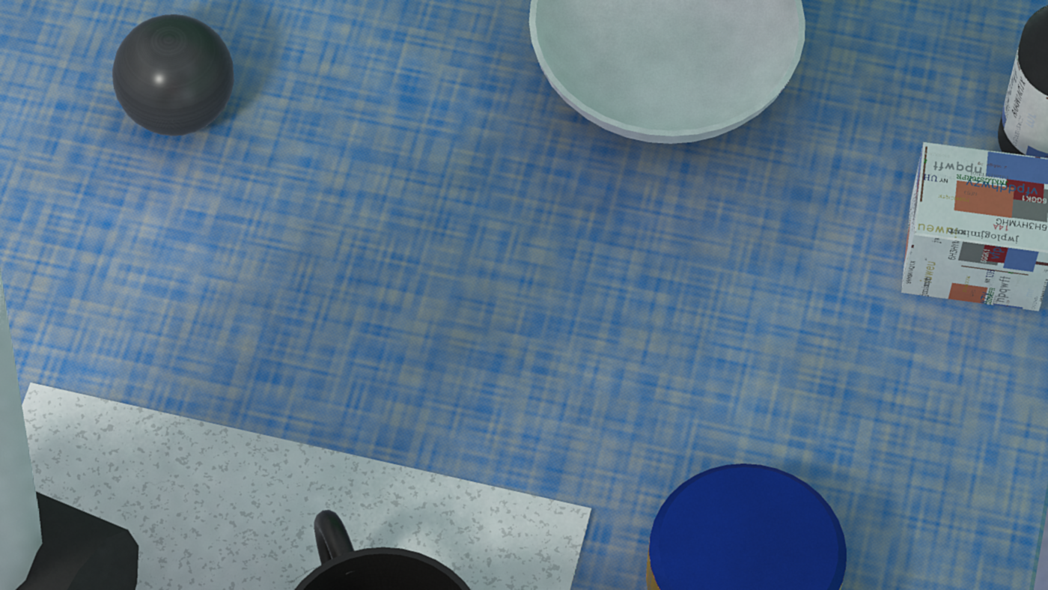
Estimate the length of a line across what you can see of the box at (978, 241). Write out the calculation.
True span: about 7.0 cm
Endpoints: (971, 301), (990, 150)
Span in the image = sqrt((990 - 971)^2 + (301 - 150)^2) = 152 px
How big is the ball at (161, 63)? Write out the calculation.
True span: about 5.6 cm
Endpoints: (130, 32), (216, 117)
Span in the image = sqrt((216 - 130)^2 + (117 - 32)^2) = 121 px
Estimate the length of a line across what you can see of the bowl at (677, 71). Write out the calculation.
True span: about 11.7 cm
Endpoints: (543, 71), (793, 71)
Span in the image = 793 - 543 = 250 px
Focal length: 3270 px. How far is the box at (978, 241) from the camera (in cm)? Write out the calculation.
Distance = focal length * true span / span in the image = 3270 * 7.0 / 152 = 150.6 cm
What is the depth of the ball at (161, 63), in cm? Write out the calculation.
Distance = focal length * true span / span in the image = 3270 * 5.6 / 121 = 151.3 cm
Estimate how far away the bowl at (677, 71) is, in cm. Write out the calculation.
Distance = focal length * true span / span in the image = 3270 * 11.7 / 250 = 153.0 cm
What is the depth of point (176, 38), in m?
1.507
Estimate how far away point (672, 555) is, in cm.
139.7
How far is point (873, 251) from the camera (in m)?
1.520
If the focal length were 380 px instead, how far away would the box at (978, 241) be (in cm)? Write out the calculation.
Distance = focal length * true span / span in the image = 380 * 7.0 / 152 = 17.5 cm
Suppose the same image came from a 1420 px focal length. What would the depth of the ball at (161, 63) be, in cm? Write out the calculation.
Distance = focal length * true span / span in the image = 1420 * 5.6 / 121 = 65.7 cm
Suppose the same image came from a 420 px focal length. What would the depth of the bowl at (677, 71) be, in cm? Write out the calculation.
Distance = focal length * true span / span in the image = 420 * 11.7 / 250 = 19.7 cm
